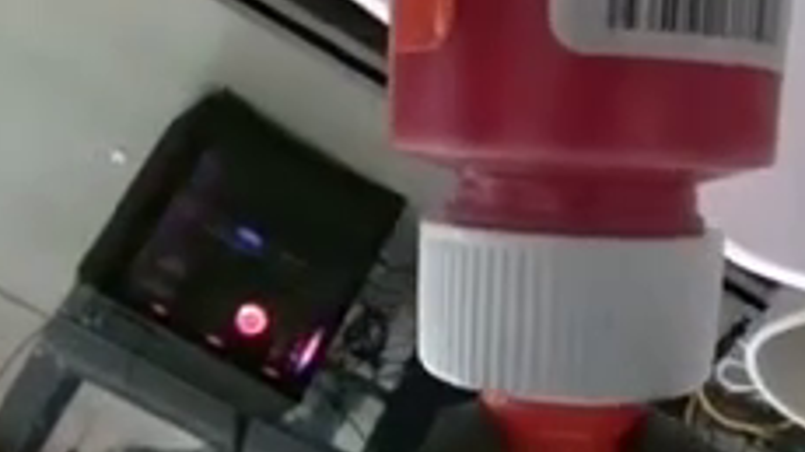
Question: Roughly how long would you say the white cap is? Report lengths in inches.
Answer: Roughly 1.0 inches

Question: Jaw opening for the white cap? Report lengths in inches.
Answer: Roughly 0.5 inches

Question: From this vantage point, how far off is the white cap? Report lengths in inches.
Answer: Roughly 3.6 inches

